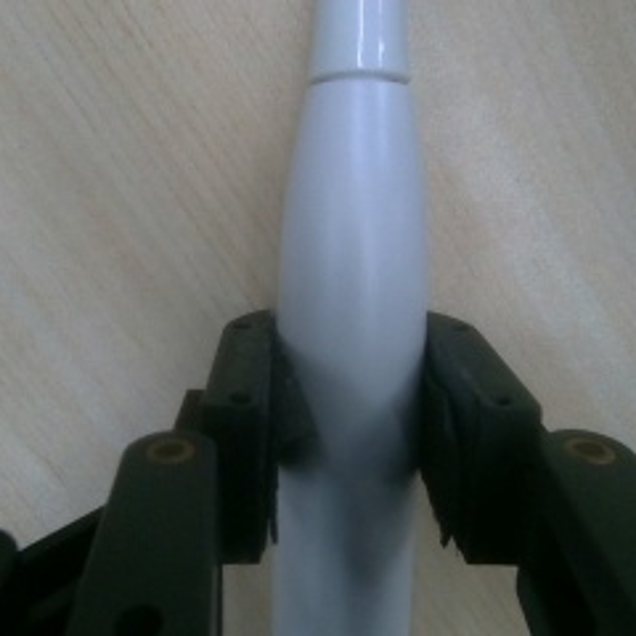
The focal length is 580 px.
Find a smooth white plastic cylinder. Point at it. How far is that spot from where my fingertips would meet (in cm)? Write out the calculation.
Where the fingertips would meet: at (336, 351), depth ≈ 11.2 cm
Smooth white plastic cylinder: at (351, 306), depth ≈ 7.8 cm
Forward = object depth - fingertip depth = 7.8 - 11.2 = -3.4 cm
Right of the fingertips ≈ -0.1 cm
Down from the fingertips ≈ -0.8 cm
Total distance = sqrt(forward^2 + right^2 + down^2) = sqrt((-3.4)^2 + (-0.1)^2 + (-0.8)^2) = 3.5 cm
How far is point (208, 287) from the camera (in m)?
0.110
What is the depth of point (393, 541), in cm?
8.5
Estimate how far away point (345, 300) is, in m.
0.078
